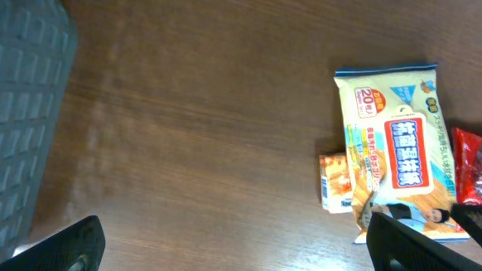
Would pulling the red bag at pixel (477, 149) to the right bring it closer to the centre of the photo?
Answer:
no
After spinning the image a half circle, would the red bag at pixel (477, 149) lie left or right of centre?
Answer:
left
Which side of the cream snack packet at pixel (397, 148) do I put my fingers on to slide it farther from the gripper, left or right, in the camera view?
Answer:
left
